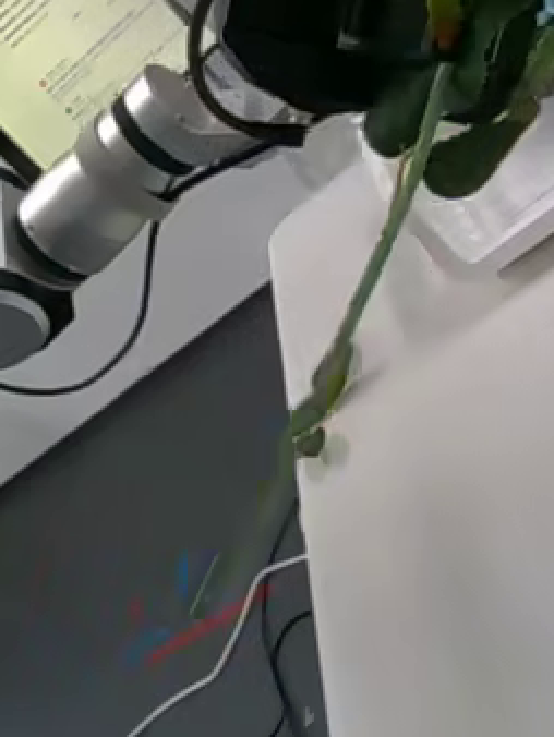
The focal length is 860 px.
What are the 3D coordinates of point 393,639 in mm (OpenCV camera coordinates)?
(74, 172, 572)

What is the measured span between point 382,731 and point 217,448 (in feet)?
6.330

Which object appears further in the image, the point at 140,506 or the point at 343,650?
the point at 140,506

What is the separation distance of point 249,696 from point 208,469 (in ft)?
2.523

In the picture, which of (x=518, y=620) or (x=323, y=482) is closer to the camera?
(x=518, y=620)

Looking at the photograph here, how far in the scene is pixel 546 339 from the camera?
653 mm

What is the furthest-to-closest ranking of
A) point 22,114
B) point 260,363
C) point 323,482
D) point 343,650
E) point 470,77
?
point 260,363 > point 22,114 > point 323,482 > point 343,650 > point 470,77

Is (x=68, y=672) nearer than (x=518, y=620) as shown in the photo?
No

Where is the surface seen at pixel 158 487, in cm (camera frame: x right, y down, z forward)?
(-34.4, 33.8, 251.8)

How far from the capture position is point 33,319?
0.540m

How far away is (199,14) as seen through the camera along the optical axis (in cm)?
33.3

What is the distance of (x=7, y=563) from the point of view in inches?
111.99

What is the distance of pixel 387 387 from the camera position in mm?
751

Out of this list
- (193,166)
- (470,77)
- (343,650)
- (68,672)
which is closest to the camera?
(470,77)

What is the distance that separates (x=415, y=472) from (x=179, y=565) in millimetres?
1632

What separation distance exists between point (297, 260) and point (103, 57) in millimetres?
1183

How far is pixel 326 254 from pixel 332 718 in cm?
55.5

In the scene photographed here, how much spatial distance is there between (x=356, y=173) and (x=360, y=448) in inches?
18.90

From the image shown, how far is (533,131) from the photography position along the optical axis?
2.734 feet

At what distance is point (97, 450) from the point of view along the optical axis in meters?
2.954

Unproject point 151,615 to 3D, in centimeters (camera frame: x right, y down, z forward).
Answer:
(-30.5, 59.3, 213.9)

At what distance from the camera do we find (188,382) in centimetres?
281.5

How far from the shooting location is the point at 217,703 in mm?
1793
